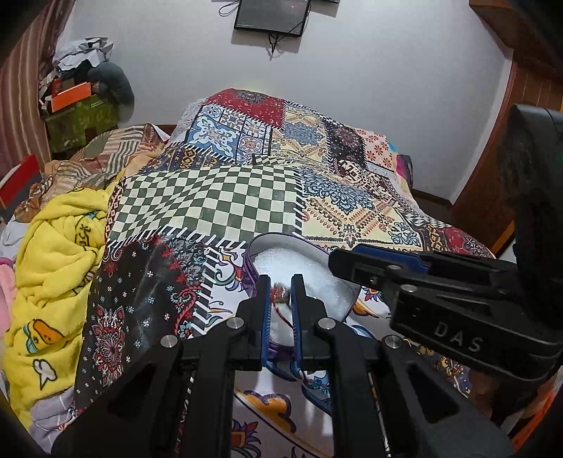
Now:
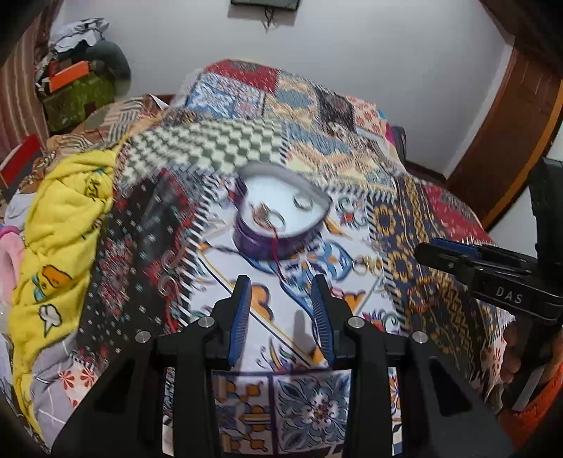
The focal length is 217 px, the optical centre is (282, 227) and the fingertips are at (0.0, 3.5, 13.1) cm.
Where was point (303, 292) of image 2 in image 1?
[327, 394]
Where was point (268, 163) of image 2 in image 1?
[283, 231]
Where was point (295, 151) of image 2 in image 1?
[312, 209]
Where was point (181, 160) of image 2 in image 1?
[176, 223]
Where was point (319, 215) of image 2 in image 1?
[347, 306]
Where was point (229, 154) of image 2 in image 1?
[235, 215]
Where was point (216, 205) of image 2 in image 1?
[221, 287]
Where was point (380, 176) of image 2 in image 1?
[405, 232]
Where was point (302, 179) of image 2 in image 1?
[326, 253]
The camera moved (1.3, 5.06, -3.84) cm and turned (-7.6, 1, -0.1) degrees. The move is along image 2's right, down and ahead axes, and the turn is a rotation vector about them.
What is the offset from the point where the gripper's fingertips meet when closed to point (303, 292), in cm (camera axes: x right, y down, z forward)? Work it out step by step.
Match in image 1: (327, 394)
Lens distortion: too large to triangulate
Estimated depth ≈ 17.3 cm
Right of the camera ≈ 1.8 cm
Down from the camera ≈ 5.4 cm
Offset = (right, down, depth) - fingertips = (1.8, 5.4, 17.3) - (0.0, 3.5, 13.1) = (1.8, 1.9, 4.2) cm
Would closing now pinch that exact spot? no
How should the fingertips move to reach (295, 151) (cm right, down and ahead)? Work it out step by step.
Match in image 1: (312, 209)
Lens distortion: too large to triangulate
Estimated depth ≈ 28.5 cm
Right of the camera ≈ 1.8 cm
Down from the camera ≈ -10.4 cm
Offset = (right, down, depth) - fingertips = (1.8, -10.4, 28.5) - (0.0, 3.5, 13.1) = (1.8, -13.9, 15.4) cm
Would closing now pinch that exact spot? no
